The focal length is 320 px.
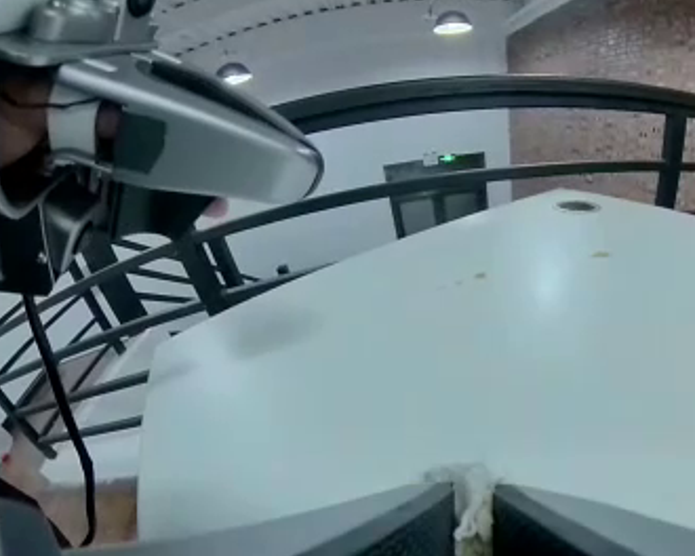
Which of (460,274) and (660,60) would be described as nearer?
(460,274)

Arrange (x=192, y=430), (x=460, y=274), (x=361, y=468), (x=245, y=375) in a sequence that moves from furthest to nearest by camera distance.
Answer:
1. (x=460, y=274)
2. (x=245, y=375)
3. (x=192, y=430)
4. (x=361, y=468)

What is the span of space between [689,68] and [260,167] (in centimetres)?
322.0

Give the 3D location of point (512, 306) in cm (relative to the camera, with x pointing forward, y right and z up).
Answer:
(19.1, 10.7, -1.7)

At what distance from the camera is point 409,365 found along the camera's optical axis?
17.1cm

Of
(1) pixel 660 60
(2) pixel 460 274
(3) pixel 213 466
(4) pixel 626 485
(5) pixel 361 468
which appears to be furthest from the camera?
(1) pixel 660 60

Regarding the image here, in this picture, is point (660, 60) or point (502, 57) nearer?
point (660, 60)

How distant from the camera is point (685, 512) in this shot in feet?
0.153

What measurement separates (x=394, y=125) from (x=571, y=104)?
207.42 inches

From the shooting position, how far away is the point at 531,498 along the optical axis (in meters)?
0.069

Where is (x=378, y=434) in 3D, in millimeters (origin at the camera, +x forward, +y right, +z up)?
(135, 10, -70)

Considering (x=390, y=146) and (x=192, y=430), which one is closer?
(x=192, y=430)

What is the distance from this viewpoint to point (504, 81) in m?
0.623

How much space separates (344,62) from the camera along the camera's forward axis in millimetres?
4971

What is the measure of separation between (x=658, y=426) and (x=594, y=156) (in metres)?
4.111

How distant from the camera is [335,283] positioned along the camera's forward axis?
0.305 meters

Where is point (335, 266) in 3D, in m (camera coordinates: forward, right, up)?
(0.346, -0.012, 0.012)

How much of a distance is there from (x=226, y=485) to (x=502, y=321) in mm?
175

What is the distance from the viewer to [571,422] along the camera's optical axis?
0.330 feet

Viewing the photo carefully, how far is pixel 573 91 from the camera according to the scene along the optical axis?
60.1cm

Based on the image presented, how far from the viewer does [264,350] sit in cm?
23.2

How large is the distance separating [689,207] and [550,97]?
95.52 inches

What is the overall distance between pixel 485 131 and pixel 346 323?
628.5cm
